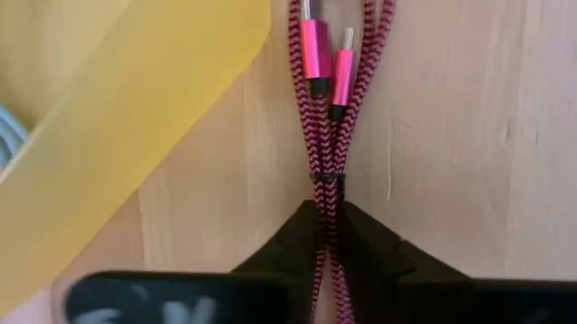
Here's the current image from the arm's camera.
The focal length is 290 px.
The spot at (248, 139) lies at roughly 10.5 cm from the camera.
Measured from the camera, the farther of the spot at (362, 187) and the spot at (28, 310) is the spot at (28, 310).
From the lens, the spot at (91, 220) is about 11.8 cm away.
